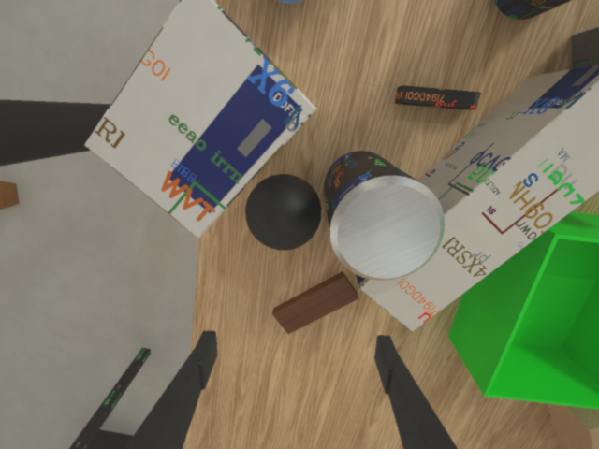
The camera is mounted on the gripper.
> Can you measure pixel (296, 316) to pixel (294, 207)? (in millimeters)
150
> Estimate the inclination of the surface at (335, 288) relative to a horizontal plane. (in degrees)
0
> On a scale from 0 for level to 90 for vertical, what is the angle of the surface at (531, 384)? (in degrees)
90
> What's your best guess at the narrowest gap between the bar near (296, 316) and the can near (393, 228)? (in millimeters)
60
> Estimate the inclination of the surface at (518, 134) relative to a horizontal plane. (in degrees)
90
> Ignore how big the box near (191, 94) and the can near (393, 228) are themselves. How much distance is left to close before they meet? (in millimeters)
44
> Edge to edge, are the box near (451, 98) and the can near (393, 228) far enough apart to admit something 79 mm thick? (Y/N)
N.
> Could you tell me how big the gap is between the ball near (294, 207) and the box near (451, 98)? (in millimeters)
97
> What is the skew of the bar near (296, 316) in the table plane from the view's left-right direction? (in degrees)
33
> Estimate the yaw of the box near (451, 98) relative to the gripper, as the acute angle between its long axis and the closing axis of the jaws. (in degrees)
3
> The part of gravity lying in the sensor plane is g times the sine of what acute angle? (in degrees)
21
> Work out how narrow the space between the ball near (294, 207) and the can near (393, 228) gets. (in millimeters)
5
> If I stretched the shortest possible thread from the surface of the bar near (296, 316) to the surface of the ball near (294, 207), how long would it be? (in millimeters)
65
